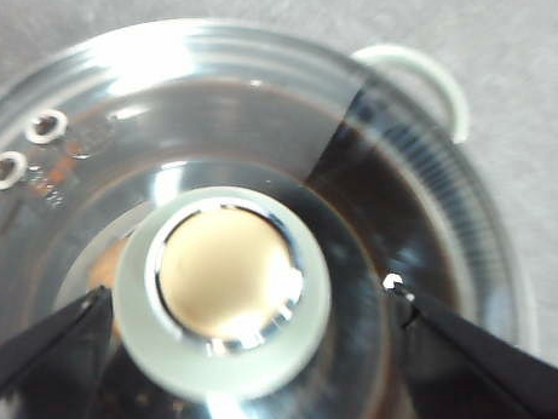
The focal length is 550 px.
Prompt: Estimate the distance from the camera to the surface at (332, 303). Roughly is fine.
Response: 0.31 m.

Prompt: Would you say the surface at (419, 320) lies more than 0.05 m from where the camera is? (yes/no)
Response: Yes.

Prompt: Quick one: the surface at (205, 151) or the surface at (151, 339), which is farther out from the camera?
Response: The surface at (205, 151).

Prompt: How far does the surface at (354, 349) lie from the point of view of this shot? Roughly is fine.
Response: 0.30 m.

